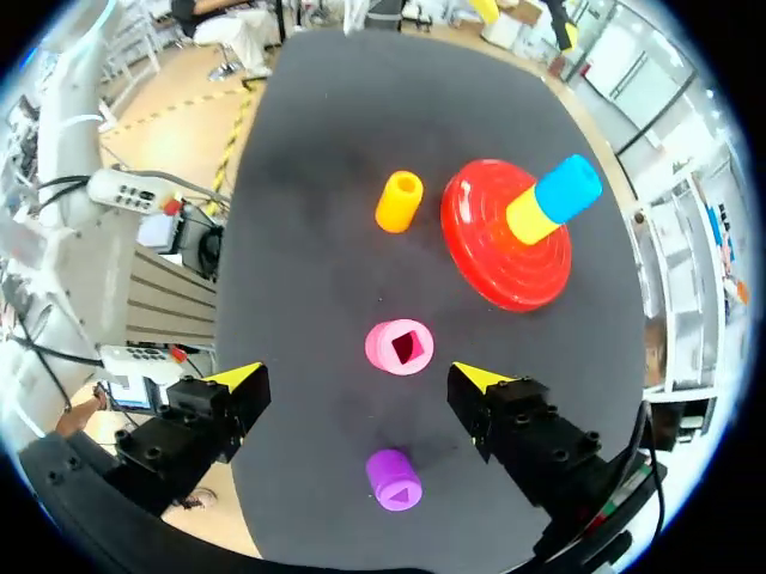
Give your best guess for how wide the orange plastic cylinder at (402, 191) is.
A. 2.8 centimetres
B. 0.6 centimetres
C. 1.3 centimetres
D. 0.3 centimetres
A. 2.8 centimetres
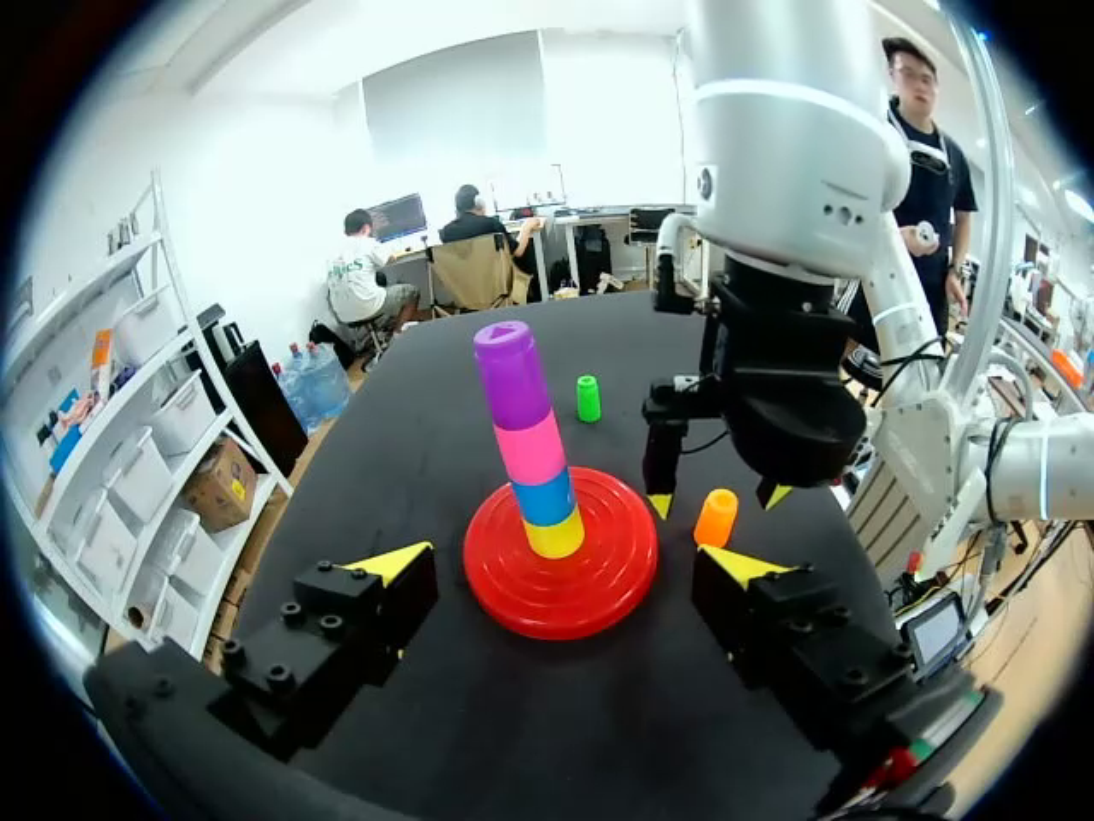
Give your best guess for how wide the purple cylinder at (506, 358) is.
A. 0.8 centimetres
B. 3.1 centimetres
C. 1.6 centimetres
B. 3.1 centimetres
